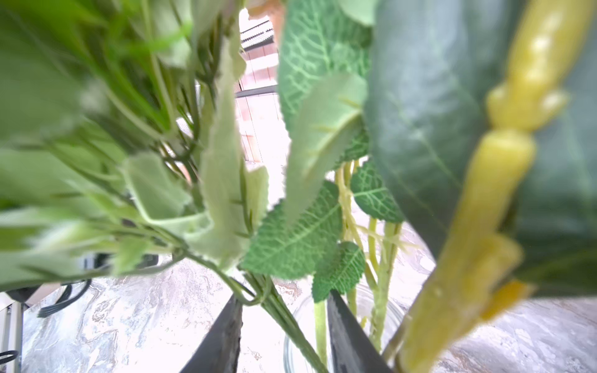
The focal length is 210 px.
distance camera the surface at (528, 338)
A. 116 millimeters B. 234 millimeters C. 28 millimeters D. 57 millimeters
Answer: B
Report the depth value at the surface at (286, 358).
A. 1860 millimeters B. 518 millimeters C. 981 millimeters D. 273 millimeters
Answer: D
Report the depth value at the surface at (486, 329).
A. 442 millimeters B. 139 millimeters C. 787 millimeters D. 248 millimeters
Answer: D
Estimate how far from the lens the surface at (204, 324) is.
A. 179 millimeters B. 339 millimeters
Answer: B
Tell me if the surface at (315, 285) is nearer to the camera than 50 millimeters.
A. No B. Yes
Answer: A
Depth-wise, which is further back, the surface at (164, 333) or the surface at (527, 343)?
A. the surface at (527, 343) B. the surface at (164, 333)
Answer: B
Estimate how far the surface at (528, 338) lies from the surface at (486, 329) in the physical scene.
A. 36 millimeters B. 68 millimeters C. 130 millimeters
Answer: A
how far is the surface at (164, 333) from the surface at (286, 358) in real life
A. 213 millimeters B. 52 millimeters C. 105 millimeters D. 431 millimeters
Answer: A
